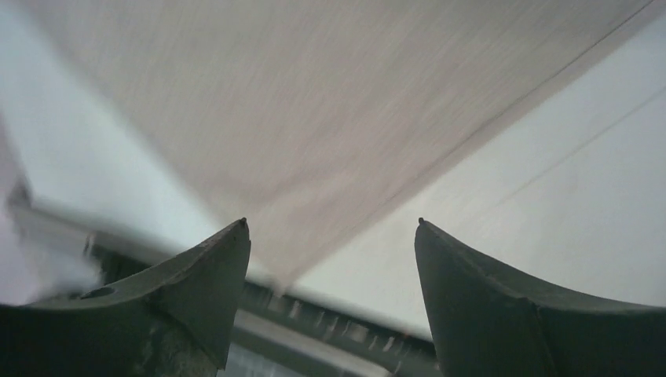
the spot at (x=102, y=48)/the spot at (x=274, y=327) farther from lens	the spot at (x=274, y=327)
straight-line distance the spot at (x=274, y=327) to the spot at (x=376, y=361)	13.1 cm
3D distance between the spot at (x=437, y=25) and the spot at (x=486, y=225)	15.3 cm
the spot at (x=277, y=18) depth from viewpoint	26.2 cm
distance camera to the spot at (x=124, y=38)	32.7 cm
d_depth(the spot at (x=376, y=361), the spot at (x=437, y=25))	15.3 cm
